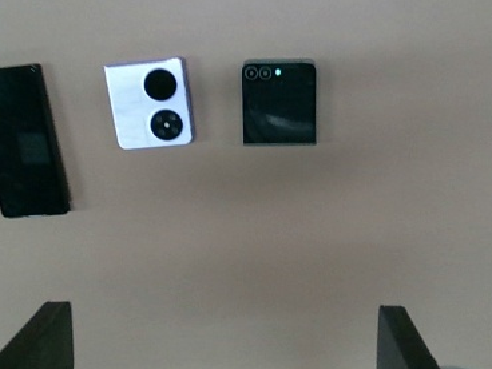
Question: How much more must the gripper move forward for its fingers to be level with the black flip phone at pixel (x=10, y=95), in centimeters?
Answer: 34.4 cm.

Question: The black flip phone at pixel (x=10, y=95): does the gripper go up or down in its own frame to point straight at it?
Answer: Up.

